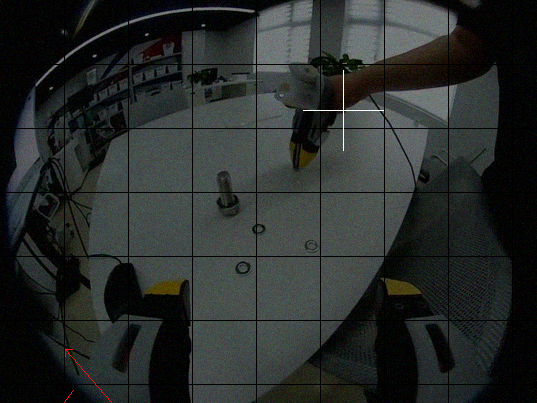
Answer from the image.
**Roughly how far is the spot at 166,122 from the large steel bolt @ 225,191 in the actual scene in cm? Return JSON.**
{"value_cm": 77.4}

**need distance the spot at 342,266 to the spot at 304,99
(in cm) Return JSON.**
{"value_cm": 24.3}

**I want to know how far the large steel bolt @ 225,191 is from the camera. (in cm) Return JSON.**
{"value_cm": 24.3}

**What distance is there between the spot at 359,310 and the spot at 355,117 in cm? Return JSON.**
{"value_cm": 97.4}

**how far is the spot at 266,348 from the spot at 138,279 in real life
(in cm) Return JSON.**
{"value_cm": 18.8}

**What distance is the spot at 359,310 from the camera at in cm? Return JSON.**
{"value_cm": 16.8}

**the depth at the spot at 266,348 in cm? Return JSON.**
{"value_cm": 13.8}

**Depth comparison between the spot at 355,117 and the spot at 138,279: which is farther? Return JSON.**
{"value": "spot at 355,117"}

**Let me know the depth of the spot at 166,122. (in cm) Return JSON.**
{"value_cm": 69.3}

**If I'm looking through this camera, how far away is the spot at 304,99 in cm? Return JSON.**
{"value_cm": 22.9}

